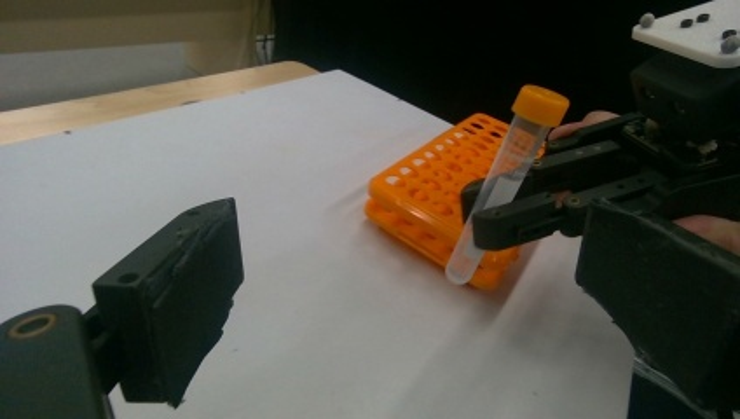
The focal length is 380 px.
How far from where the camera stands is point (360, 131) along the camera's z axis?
0.470 meters

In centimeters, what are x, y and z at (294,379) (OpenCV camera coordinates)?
(-4.4, 9.9, 21.9)

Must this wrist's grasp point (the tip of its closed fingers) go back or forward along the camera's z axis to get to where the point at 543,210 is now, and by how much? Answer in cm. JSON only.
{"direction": "forward", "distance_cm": 6.8}

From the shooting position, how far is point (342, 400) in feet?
0.708

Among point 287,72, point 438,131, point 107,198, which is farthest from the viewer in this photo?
point 287,72

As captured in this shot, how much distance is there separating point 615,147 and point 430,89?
3.398ft

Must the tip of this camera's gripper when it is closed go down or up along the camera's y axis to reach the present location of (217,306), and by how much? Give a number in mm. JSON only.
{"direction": "down", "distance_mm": 19}

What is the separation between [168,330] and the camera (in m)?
0.066

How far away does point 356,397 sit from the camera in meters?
0.219

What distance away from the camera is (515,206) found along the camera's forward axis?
183 mm

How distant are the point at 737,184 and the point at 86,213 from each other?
39.1cm

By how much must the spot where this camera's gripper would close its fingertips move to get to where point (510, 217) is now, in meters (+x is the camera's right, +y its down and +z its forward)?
(0.057, 0.002, 0.068)

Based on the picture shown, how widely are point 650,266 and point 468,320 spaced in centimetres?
21.7

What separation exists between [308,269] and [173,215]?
11.7 cm

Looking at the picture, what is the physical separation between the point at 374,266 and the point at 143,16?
1.579 meters

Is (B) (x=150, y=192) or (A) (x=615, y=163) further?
(B) (x=150, y=192)

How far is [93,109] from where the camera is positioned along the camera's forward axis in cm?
42.9

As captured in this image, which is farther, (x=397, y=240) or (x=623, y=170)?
(x=397, y=240)

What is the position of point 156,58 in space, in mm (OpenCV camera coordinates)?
(-1169, -828, 2058)

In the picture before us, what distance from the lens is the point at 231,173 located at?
0.356 metres

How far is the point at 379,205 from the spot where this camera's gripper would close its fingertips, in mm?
210

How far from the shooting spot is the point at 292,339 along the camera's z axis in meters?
0.238

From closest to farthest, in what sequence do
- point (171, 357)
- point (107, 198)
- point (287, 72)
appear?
1. point (171, 357)
2. point (107, 198)
3. point (287, 72)

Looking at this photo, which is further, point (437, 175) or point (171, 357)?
point (437, 175)

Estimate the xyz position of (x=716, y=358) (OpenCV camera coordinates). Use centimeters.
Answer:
(5.8, 2.5, 6.3)

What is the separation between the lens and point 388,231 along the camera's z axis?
1.103 ft
